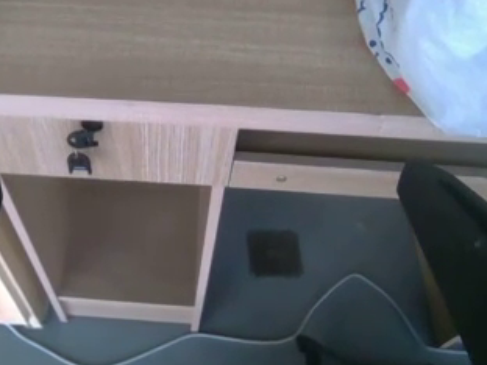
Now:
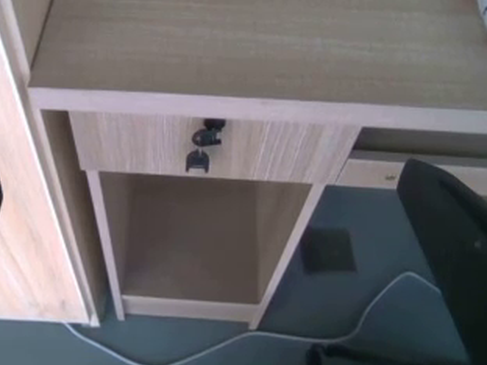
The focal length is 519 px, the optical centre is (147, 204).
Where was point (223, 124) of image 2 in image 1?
[101, 126]
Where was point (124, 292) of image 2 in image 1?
[61, 294]
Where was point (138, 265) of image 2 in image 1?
[75, 268]
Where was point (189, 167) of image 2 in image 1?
[72, 169]
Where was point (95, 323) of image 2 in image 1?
[37, 325]
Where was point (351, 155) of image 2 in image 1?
[236, 156]
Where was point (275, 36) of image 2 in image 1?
[151, 38]
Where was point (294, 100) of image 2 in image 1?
[157, 102]
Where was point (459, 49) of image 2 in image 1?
[334, 50]
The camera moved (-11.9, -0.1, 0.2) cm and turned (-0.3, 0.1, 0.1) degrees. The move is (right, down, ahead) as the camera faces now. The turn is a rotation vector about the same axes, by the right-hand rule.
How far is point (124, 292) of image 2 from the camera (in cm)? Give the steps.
Same point in image 1: (61, 294)
Lens distortion: small
With the camera's turn undone = (61, 294) rotated by (0.3, -0.1, -0.1) degrees = (60, 291)
Parallax in x = 60 - 124 = -64 px
Pixels from centre = 60 - 147 = -87 px
Depth = (focal length * move right - pixels from centre * move ahead) / parallax = (519 * (-11.9) - (-87) * 0.2) / (-64) = (-6176.1 - (-17.4)) / (-64) = -6158.7 / (-64) = 96.2 cm
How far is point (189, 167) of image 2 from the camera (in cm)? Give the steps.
Same point in image 1: (72, 169)
Lens distortion: small
With the camera's turn undone = (72, 169) rotated by (0.3, -0.1, -0.1) degrees = (71, 166)
Parallax in x = 71 - 189 = -118 px
Pixels from centre = 71 - 147 = -76 px
Depth = (focal length * move right - pixels from centre * move ahead) / parallax = (519 * (-11.9) - (-76) * 0.2) / (-118) = (-6176.1 - (-15.2)) / (-118) = -6160.9 / (-118) = 52.2 cm
